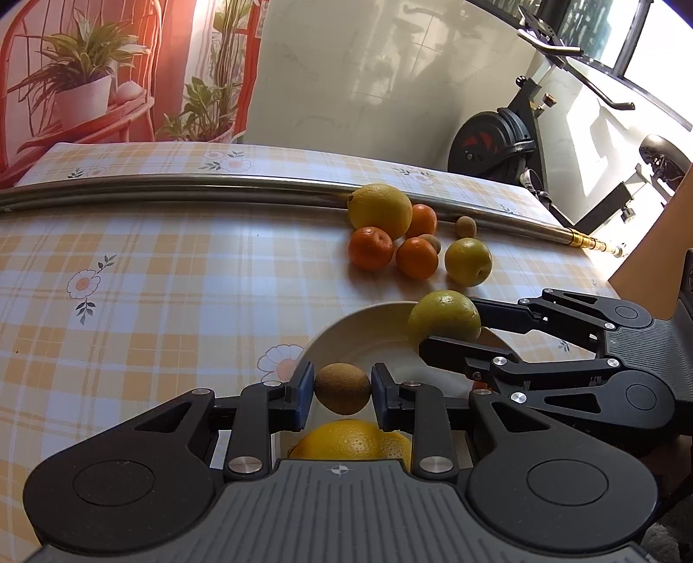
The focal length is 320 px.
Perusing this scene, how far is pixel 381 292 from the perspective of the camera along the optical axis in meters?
0.27

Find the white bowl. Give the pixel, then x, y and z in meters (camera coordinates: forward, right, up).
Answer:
[347, 329], at (0.203, 0.004, -0.023)

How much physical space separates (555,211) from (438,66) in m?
0.83

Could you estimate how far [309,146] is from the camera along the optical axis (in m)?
1.33

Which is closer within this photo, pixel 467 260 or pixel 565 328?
pixel 565 328

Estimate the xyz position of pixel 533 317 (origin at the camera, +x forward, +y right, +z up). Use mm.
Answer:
(183, 125, -16)

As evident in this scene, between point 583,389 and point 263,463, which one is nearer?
point 263,463

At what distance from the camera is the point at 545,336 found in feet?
0.94

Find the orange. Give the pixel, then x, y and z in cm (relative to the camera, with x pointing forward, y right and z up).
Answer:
(351,442), at (12.2, 0.5, -6.1)

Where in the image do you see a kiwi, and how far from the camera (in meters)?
(342, 389), 0.127 meters

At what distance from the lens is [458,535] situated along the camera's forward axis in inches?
1.56

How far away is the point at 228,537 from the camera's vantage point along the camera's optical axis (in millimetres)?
40

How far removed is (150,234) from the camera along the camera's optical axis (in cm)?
24.6

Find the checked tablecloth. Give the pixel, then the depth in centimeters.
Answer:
(130, 282), 20.9 centimeters

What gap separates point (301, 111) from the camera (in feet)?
3.95

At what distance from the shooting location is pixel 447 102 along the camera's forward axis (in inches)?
50.54

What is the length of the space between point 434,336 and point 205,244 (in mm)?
196

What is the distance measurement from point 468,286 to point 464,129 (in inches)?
51.21

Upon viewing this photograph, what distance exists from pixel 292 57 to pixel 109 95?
2.699 ft

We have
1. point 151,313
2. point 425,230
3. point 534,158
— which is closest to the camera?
point 151,313

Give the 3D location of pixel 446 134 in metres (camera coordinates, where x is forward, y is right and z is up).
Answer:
(1.416, 0.529, 0.793)
